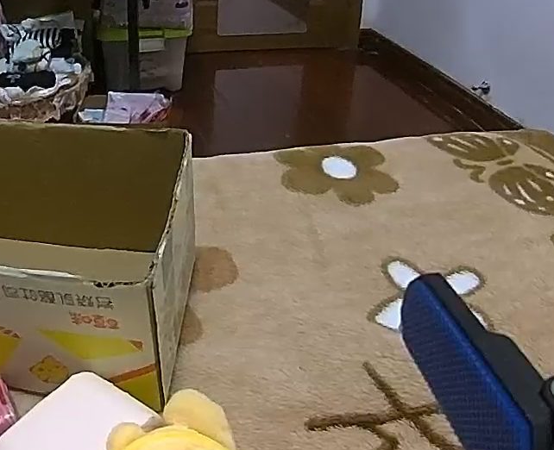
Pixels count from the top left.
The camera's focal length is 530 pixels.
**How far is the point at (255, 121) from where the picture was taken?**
around 1.67 m

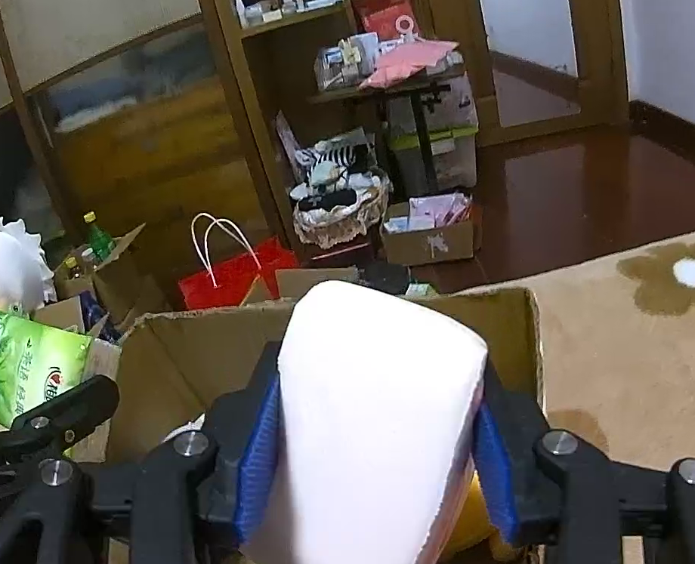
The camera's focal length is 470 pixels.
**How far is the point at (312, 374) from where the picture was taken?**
around 0.10 m

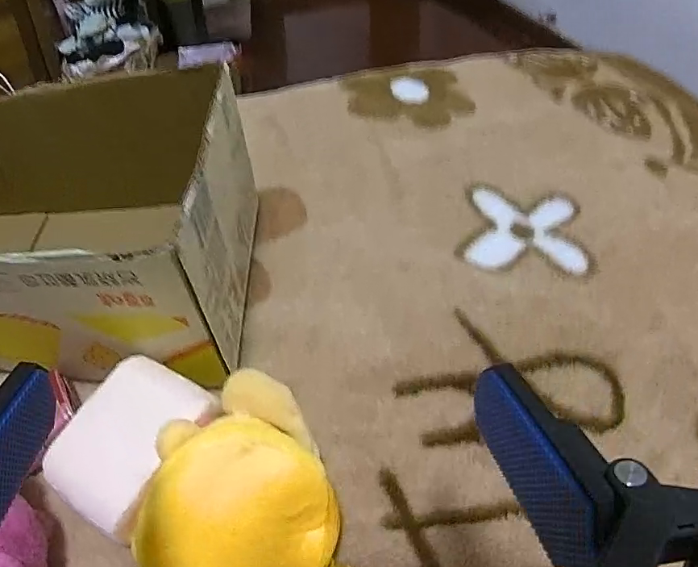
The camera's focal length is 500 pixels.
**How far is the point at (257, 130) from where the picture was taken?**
around 0.40 m

